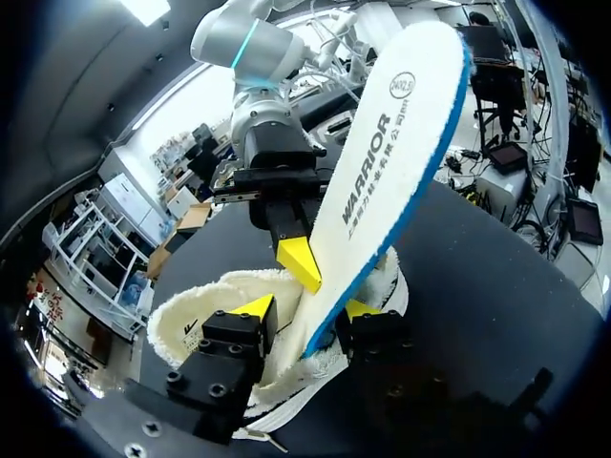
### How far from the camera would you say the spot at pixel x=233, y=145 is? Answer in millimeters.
I'd estimate 237 mm.

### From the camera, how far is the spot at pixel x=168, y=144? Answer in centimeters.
Depth: 355 cm.

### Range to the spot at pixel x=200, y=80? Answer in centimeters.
314 cm from the camera.

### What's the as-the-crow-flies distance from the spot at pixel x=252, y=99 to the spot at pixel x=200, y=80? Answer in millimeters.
Approximately 4759 mm.

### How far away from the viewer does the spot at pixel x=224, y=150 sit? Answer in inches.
That's 144 in.

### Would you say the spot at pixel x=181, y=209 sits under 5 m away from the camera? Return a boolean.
true

